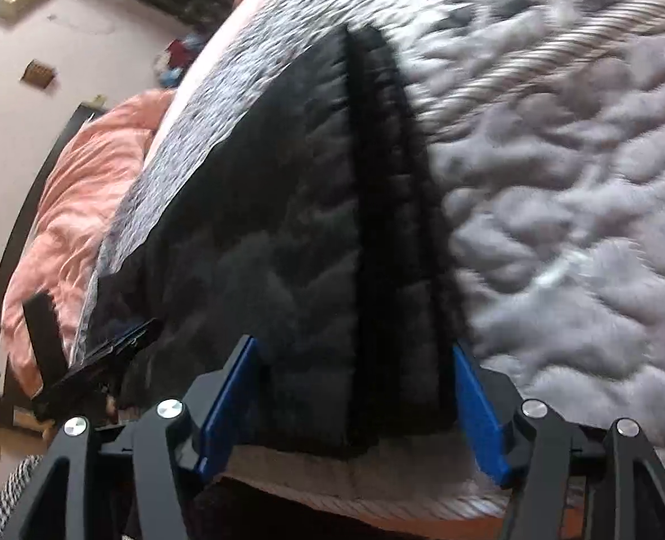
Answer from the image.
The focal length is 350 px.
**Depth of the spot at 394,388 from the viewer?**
11.0cm.

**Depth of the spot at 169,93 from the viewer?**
145.5cm.

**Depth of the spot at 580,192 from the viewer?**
8.9cm.

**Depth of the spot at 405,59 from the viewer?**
16.5cm.

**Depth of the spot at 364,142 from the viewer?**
14.4cm.

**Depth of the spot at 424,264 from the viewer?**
12.0cm.

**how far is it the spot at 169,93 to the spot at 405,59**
174.1cm.

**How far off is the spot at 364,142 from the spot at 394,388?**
10.1cm.

